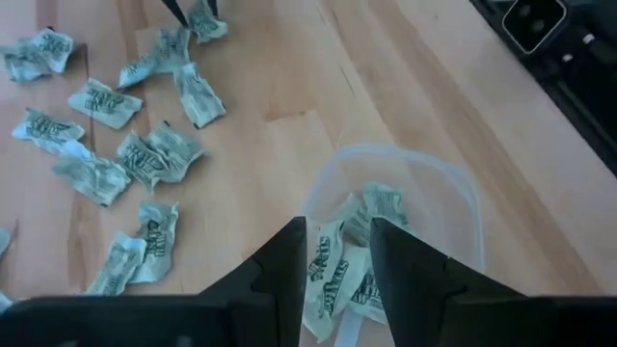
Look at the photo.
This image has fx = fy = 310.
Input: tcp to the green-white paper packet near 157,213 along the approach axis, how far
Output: 9.2 centimeters
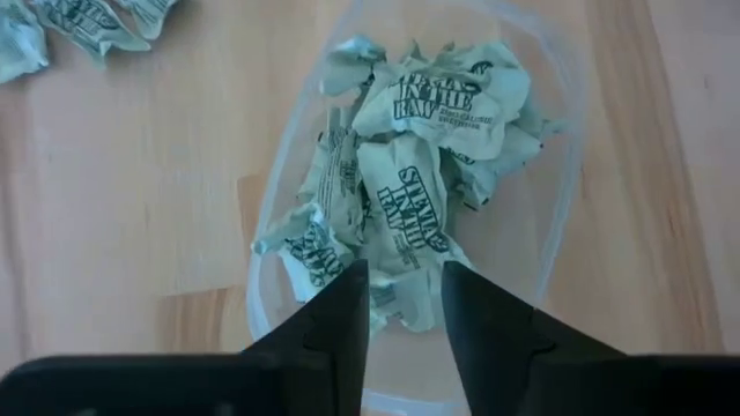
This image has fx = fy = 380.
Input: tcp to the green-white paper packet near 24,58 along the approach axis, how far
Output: 8.1 centimeters
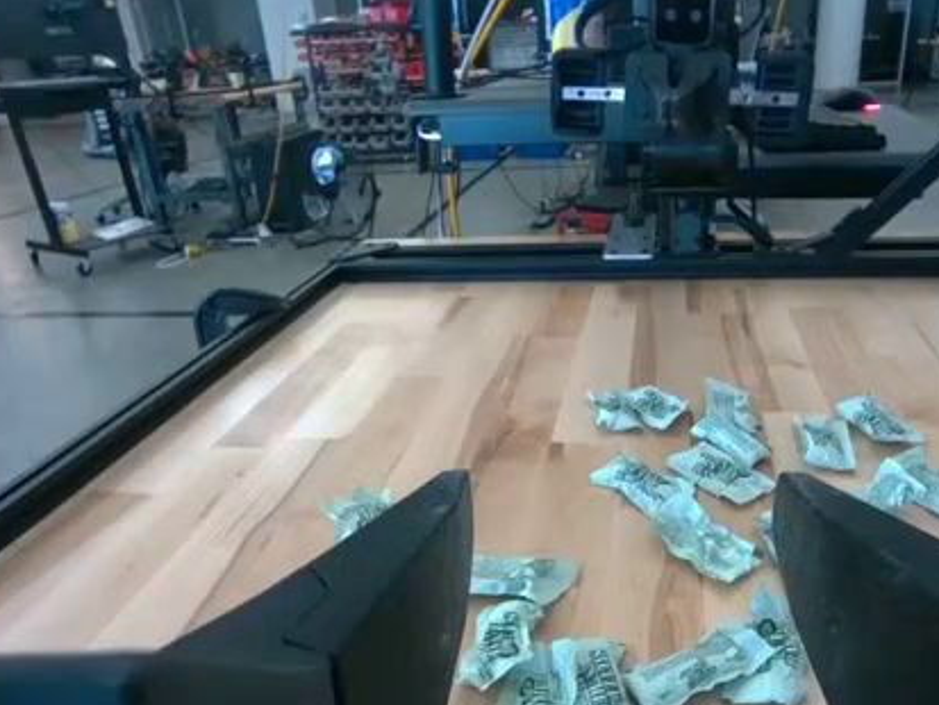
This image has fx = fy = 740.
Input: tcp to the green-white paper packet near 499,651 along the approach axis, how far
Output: 11.1 centimeters
